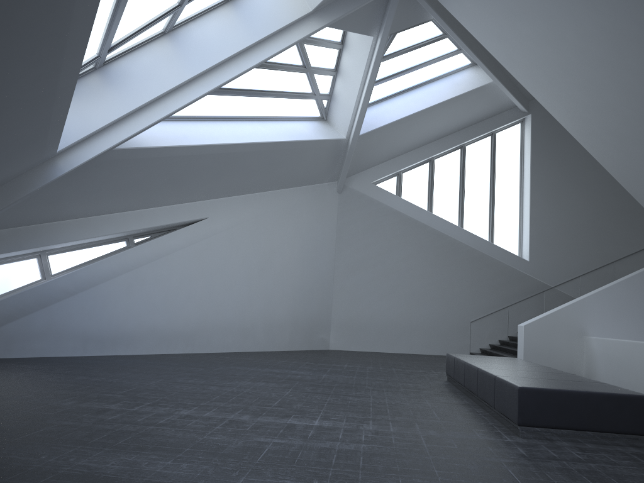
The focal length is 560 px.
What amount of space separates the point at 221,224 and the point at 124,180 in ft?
11.5

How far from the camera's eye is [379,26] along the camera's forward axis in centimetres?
1515

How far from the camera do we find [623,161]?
13.9 meters

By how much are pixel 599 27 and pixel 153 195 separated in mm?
10144

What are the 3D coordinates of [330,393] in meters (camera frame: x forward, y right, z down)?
(8.86, 0.13, 2.41)

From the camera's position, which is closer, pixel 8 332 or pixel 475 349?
pixel 8 332

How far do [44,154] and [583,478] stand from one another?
9691 mm

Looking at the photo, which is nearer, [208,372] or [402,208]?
[208,372]

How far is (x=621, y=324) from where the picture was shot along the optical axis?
14.8 m

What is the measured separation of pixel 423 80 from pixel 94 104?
12.3m

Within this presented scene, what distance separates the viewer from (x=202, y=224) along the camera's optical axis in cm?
1510

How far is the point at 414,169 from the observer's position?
21.5 metres

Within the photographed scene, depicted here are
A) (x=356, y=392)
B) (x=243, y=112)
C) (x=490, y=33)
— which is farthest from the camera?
(x=243, y=112)

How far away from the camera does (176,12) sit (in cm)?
1058

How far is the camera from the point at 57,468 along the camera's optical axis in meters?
4.11

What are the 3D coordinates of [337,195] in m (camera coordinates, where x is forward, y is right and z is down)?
(20.10, 0.56, -1.67)

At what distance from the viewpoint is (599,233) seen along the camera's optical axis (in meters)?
22.1

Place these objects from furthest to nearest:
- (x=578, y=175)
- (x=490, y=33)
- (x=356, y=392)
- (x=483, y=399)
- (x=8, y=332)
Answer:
(x=578, y=175) → (x=490, y=33) → (x=8, y=332) → (x=356, y=392) → (x=483, y=399)

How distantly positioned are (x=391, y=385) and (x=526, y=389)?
14.0ft

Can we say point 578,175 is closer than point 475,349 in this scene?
No

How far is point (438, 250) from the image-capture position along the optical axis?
20.7 meters

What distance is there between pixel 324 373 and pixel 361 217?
9409 millimetres

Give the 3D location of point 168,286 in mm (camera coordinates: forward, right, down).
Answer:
(14031, -3853, 1131)
